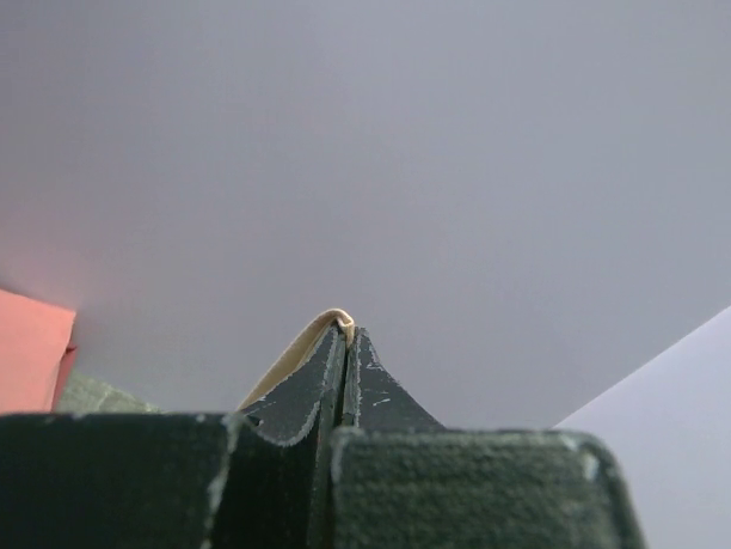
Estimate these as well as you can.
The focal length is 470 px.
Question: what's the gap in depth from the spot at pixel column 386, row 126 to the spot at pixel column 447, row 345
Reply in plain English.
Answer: Around 9.0 in, I think.

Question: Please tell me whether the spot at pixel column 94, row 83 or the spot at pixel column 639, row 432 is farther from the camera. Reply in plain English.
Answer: The spot at pixel column 639, row 432, by depth.

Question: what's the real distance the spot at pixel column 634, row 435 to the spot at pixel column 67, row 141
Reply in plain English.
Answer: Straight line: 42.5 in.

